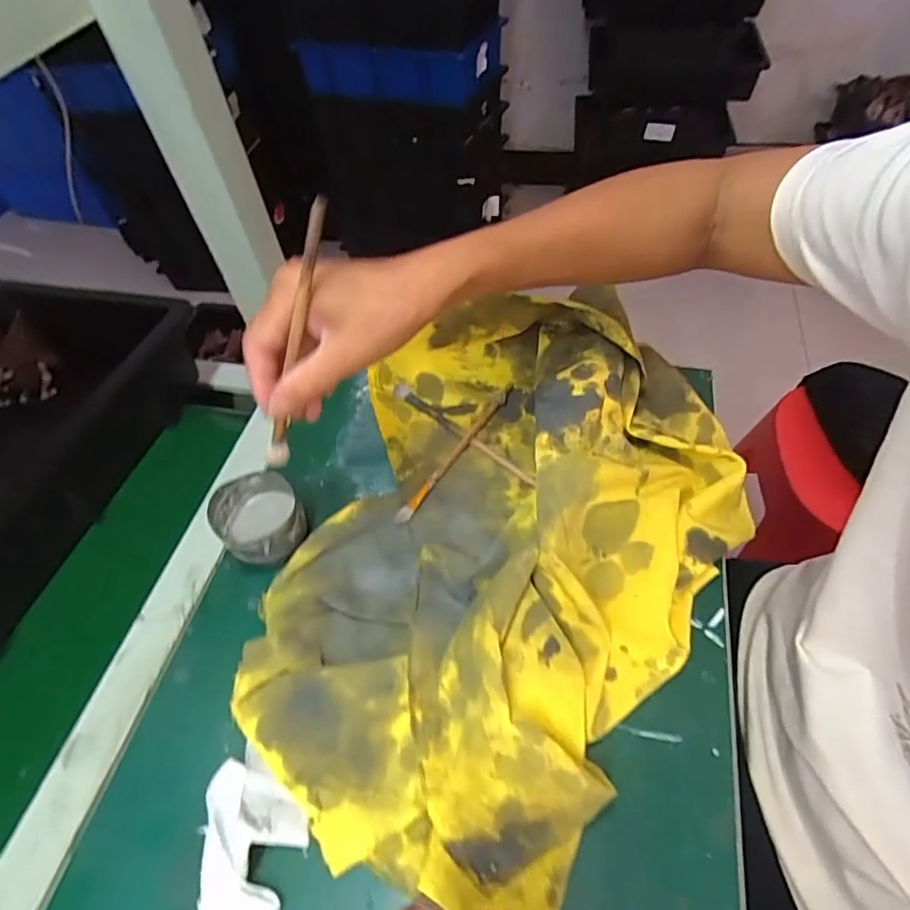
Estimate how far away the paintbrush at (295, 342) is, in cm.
30.7
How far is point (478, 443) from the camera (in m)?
0.510
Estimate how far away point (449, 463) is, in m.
0.489
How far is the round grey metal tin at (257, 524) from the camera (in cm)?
44.6
